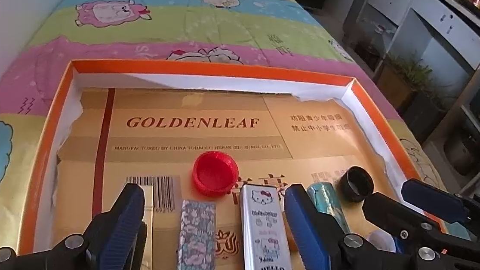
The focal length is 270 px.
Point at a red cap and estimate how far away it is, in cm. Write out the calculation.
Position in the image: (215, 171)
Edge pixels: (191, 174), (238, 174)
Apparent span = 238 - 191 = 47 px
Real span ≈ 3.1 cm
Distance = focal length * real span / apparent span = 270 * 3.1 / 47 = 17.8 cm
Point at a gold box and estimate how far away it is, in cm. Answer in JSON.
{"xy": [140, 248], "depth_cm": 12.7}
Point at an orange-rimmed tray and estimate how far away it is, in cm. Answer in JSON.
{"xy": [213, 70], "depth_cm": 24.0}
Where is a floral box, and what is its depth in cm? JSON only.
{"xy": [196, 263], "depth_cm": 12.2}
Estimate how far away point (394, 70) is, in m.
1.155
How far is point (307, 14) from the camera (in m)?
0.514
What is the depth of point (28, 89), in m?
0.212
